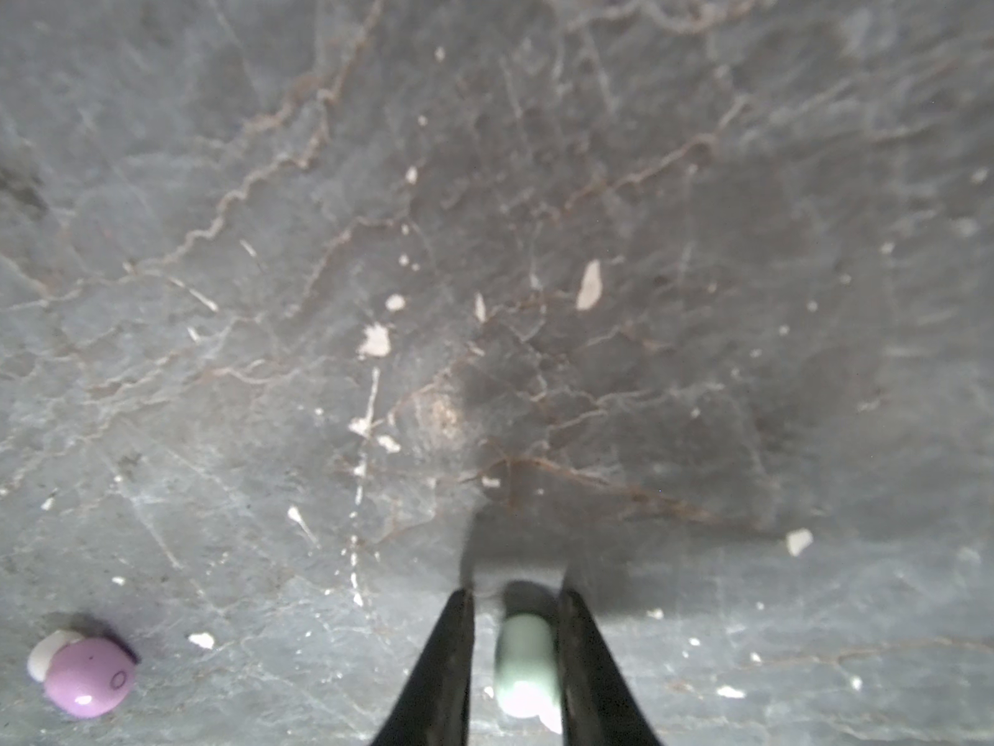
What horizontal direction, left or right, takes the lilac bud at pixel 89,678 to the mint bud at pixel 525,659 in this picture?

right

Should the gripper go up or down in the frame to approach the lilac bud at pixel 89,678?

down

